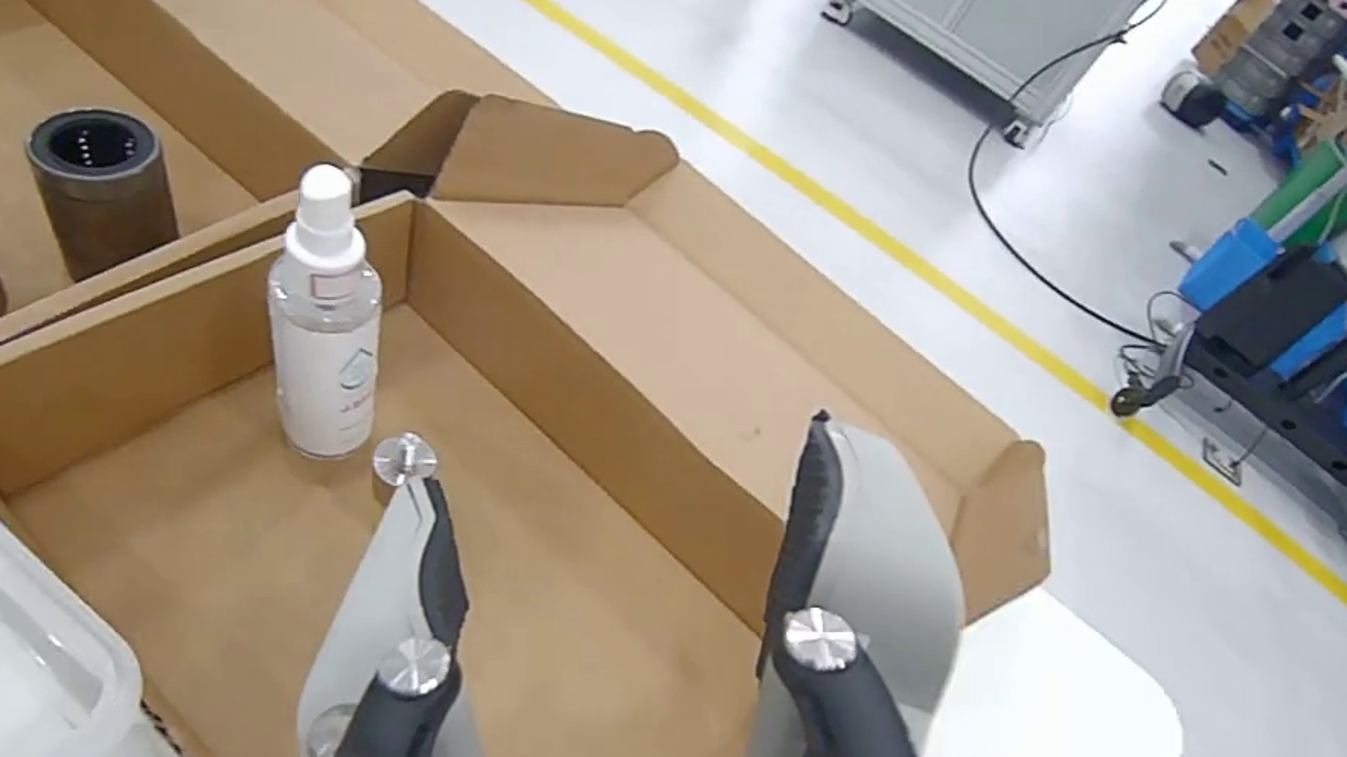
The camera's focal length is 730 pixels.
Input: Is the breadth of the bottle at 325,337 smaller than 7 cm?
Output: yes
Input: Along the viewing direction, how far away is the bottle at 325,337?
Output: 28.0 cm
